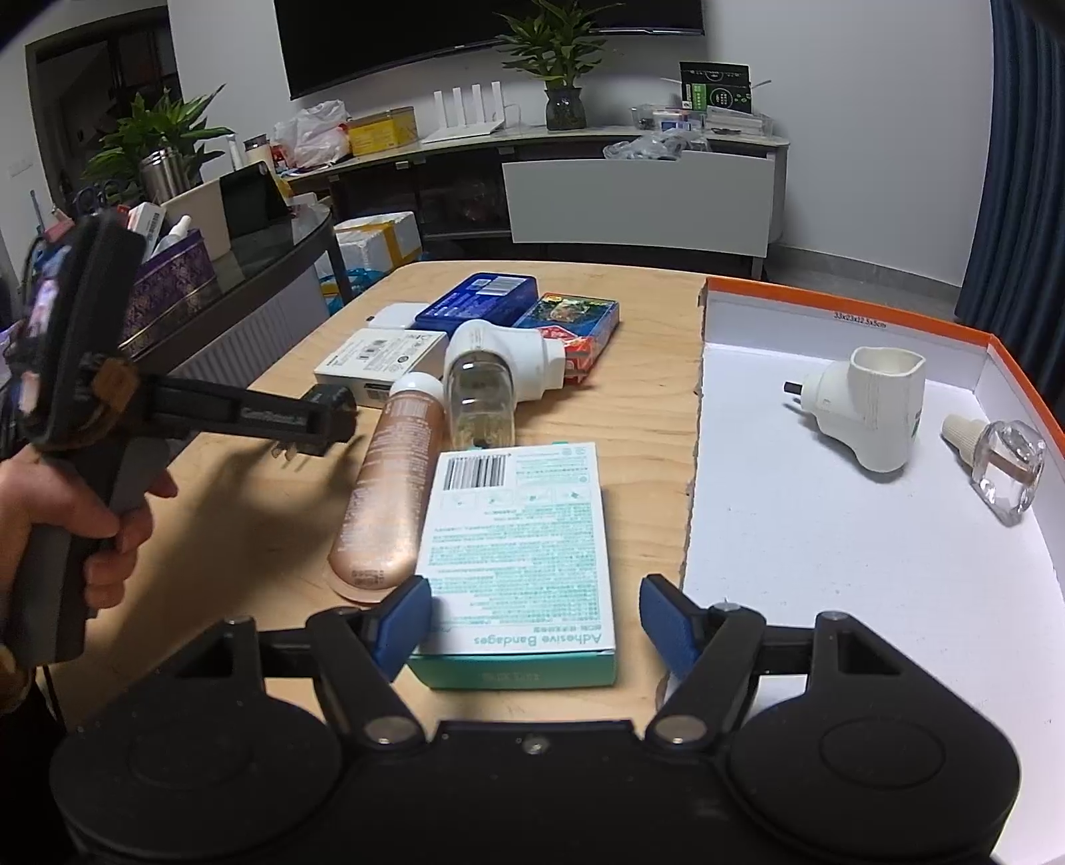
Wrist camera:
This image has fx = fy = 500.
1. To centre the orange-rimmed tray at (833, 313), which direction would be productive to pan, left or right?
right
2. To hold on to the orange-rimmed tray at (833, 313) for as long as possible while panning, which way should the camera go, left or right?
right
